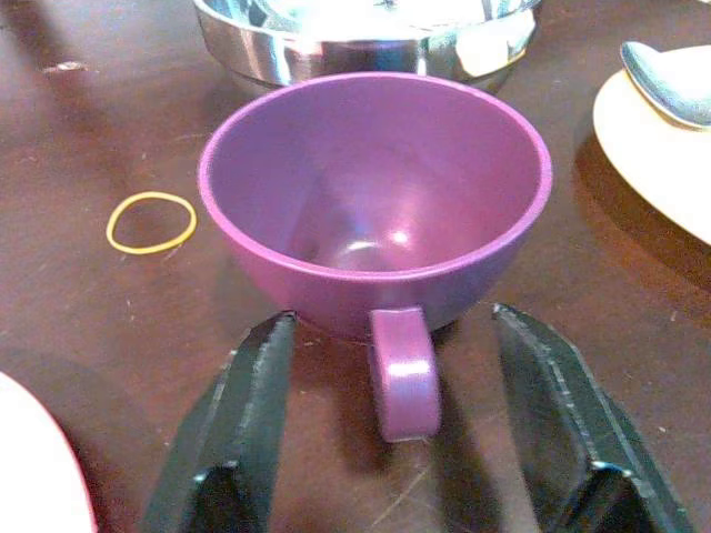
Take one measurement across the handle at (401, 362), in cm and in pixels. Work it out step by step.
Real span ≈ 3.0 cm
Opposite edges: (394, 310), (413, 437)
Apparent span = sqrt((413 - 394)^2 + (437 - 310)^2) = 128 px
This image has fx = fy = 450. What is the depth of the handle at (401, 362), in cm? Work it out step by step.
Depth = focal length * real span / apparent span = 450 * 3.0 / 128 = 10.5 cm
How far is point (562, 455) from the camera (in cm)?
7.1
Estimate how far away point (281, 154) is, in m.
0.172
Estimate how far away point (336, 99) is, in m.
0.174
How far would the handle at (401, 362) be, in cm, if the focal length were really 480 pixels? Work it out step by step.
Depth = focal length * real span / apparent span = 480 * 3.0 / 128 = 11.2 cm
